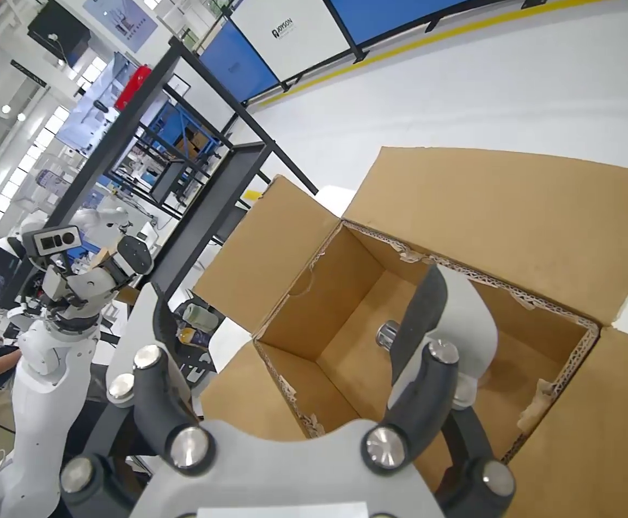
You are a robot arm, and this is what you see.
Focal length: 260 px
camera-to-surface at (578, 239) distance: 0.20m
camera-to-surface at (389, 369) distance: 0.40m
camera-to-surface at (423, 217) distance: 0.30m
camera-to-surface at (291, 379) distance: 0.35m
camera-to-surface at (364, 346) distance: 0.45m
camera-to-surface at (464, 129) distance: 1.30m
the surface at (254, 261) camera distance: 0.41m
